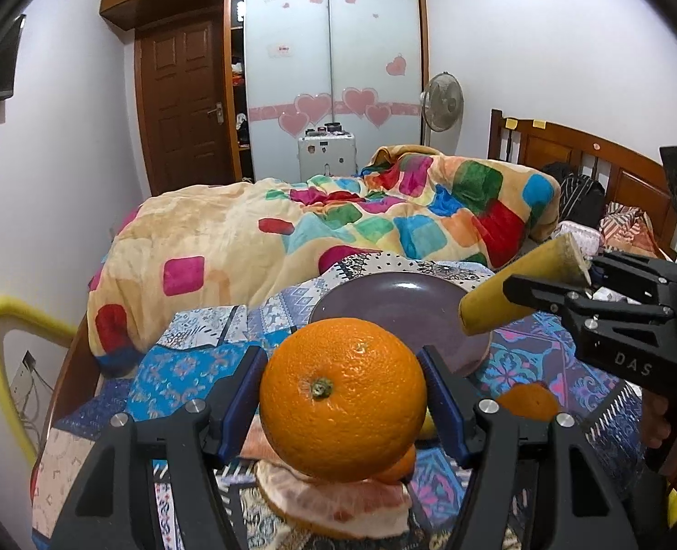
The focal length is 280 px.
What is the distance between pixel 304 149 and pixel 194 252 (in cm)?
129.4

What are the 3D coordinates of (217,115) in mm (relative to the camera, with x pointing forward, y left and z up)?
(2011, 1066, 1404)

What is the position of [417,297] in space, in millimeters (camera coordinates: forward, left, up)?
(340, -99, -28)

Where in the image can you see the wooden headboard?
(593, 162)

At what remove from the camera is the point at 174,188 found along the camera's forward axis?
2212mm

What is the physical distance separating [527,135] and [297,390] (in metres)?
1.699

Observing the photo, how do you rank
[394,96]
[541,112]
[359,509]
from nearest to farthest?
[359,509]
[541,112]
[394,96]

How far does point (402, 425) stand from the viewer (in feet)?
0.259

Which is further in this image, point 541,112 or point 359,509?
point 541,112

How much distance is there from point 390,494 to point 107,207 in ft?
7.306

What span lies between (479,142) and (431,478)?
1952 millimetres

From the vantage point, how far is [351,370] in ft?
0.283

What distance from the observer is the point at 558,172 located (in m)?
0.926

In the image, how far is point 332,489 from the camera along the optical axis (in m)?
0.148

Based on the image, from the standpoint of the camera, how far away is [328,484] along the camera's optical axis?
152 mm

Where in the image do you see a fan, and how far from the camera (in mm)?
[443,101], 1461 mm

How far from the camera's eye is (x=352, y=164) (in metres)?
1.661

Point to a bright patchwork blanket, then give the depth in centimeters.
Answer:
(342,222), 66.4 centimeters

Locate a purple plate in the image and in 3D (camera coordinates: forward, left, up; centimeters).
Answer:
[388, 299], at (34.4, -6.2, -3.0)

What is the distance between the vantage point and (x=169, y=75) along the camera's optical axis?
166.1cm

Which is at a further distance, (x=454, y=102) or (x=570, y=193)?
(x=454, y=102)
